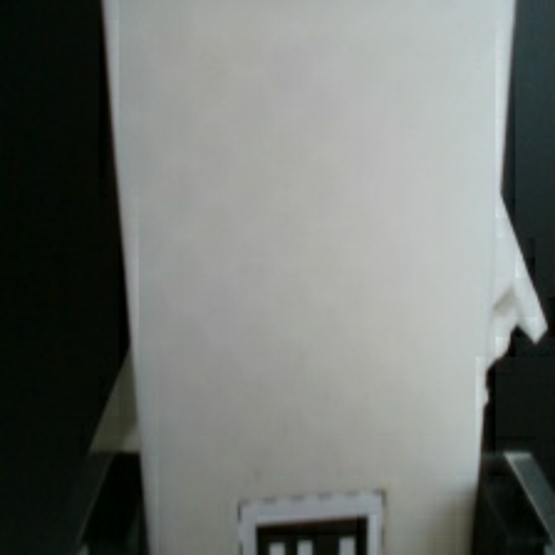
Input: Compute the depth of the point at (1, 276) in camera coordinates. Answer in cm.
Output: That's 22.0 cm.
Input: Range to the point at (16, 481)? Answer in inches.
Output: Looks like 9.4 in.
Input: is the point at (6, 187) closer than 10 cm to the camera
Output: No
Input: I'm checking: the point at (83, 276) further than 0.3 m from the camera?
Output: No
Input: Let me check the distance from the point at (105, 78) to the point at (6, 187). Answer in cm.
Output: Roughly 6.5 cm in a straight line.
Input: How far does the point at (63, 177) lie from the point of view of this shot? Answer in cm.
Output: Close to 21.3 cm.
